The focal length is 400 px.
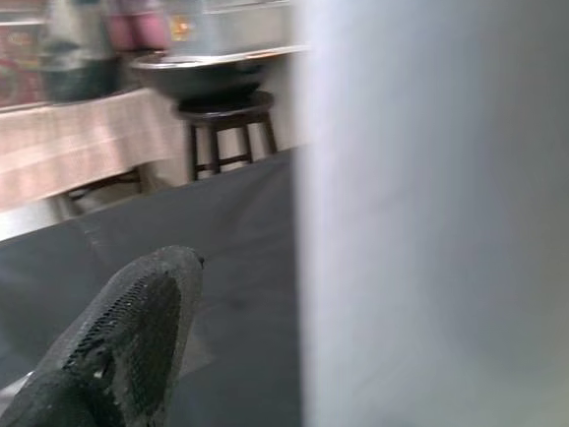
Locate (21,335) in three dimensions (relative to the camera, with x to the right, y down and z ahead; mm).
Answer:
(-204, 95, 312)

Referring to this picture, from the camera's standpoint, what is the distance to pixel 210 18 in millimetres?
854

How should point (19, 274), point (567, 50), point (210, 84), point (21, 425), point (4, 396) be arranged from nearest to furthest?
point (21, 425), point (567, 50), point (4, 396), point (19, 274), point (210, 84)

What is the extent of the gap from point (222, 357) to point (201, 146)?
2.922 ft

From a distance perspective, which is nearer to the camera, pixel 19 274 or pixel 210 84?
pixel 19 274

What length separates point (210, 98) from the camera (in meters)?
0.937

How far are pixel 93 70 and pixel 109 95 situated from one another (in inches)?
3.07

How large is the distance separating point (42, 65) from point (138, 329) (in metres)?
1.079

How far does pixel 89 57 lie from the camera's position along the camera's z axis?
95.4cm

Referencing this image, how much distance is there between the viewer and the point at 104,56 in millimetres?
977

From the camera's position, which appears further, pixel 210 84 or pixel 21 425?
pixel 210 84

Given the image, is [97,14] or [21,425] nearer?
[21,425]

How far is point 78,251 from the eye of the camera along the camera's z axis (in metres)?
0.409

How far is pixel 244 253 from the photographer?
39.0 cm

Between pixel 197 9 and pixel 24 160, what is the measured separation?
1.831 ft

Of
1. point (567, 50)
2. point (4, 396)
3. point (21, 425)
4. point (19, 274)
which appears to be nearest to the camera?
point (21, 425)

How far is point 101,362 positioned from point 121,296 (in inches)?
0.50

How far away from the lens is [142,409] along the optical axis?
0.226 ft

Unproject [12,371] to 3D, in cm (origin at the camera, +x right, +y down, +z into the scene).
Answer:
(-18.9, 10.9, 28.0)

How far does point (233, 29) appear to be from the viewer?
2.927 feet

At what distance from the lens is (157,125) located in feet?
3.745

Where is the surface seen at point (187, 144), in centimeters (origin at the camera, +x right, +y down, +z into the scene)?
(-26.5, -18.8, 109.1)

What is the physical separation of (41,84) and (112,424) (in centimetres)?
109.2
